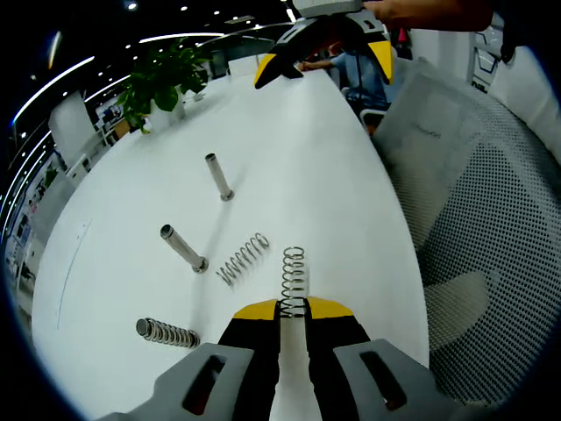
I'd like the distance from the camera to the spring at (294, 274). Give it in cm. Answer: 14.6
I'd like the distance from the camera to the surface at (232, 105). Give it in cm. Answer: 49.4
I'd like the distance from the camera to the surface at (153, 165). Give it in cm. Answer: 31.7
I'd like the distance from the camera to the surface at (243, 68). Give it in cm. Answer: 106.8
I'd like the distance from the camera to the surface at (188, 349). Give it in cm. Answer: 10.7
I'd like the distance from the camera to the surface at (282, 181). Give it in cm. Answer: 22.1
